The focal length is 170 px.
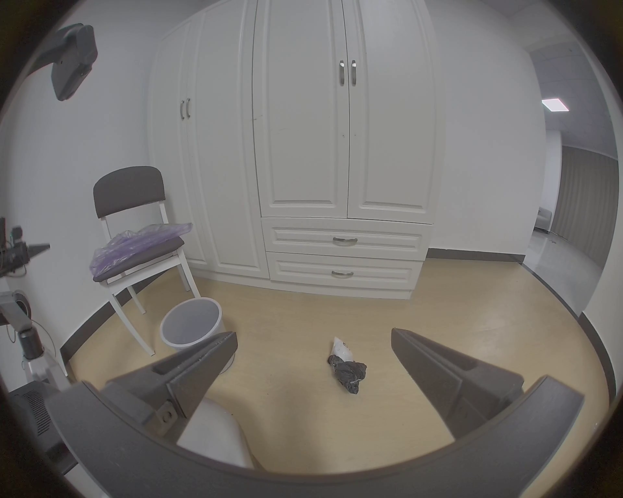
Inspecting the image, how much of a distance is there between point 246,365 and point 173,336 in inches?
11.56

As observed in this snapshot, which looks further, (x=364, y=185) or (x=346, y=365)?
(x=364, y=185)

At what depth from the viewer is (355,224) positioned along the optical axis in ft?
2.329

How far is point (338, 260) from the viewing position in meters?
0.802

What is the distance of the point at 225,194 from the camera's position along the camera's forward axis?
753 mm

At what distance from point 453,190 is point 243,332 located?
1639mm

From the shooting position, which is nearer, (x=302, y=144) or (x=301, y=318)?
(x=302, y=144)

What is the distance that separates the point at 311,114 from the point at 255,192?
0.407 metres

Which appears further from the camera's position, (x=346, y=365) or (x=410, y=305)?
(x=410, y=305)

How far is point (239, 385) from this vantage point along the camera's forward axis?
0.470 meters

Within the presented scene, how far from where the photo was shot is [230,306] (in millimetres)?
845

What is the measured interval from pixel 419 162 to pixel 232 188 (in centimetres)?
83.0

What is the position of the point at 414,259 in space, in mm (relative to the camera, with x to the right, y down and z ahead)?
(496, 46, 728)

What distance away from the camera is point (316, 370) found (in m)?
0.541

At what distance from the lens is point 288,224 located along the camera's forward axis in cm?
76.5

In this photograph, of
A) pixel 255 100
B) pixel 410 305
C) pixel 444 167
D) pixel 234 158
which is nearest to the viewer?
pixel 255 100

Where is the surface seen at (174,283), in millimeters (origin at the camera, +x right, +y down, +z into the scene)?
(-997, 243, 1005)

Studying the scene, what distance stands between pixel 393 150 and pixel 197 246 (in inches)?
46.02

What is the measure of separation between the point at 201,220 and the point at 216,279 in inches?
16.47

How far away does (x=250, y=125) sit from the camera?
0.594 meters

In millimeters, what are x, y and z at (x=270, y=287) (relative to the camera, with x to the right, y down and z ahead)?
(-243, 224, 976)

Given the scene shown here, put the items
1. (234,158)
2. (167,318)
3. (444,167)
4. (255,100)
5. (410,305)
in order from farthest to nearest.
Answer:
(444,167), (410,305), (234,158), (255,100), (167,318)

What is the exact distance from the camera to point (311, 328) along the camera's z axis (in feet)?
2.375
